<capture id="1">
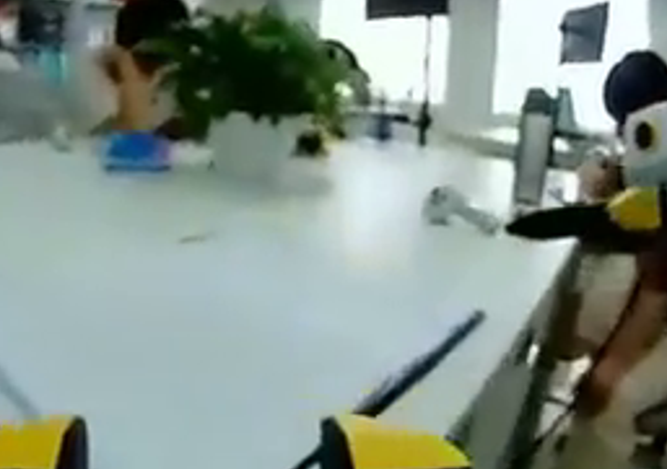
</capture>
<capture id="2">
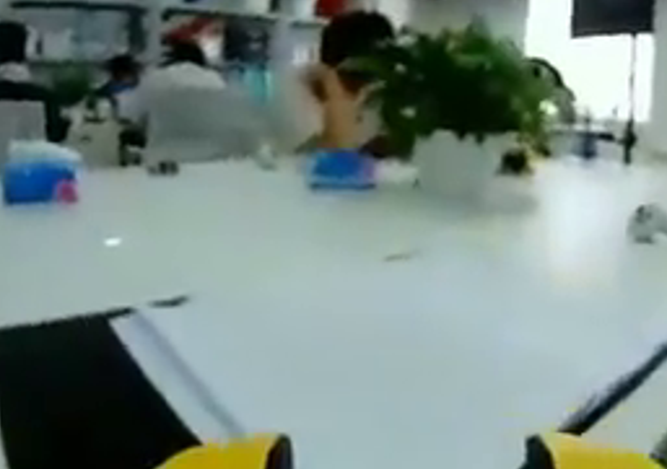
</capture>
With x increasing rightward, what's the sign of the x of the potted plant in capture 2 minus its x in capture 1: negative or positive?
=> Positive
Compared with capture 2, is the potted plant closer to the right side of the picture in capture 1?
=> No
